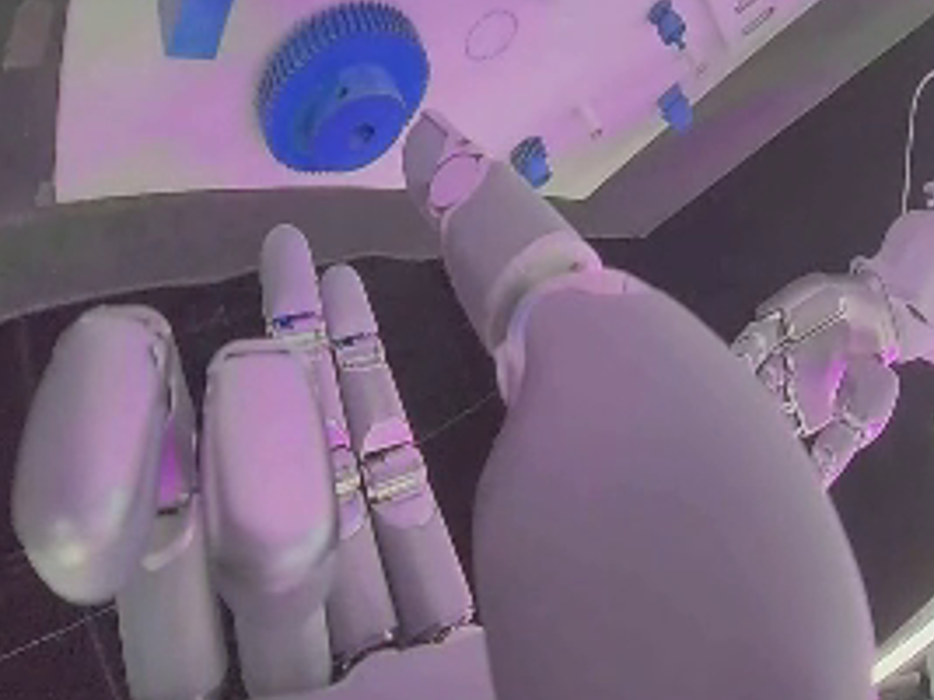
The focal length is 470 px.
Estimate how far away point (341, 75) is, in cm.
13.1
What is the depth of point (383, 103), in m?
0.143
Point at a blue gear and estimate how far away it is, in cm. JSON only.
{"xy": [337, 96], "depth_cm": 13.3}
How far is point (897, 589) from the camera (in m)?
0.802
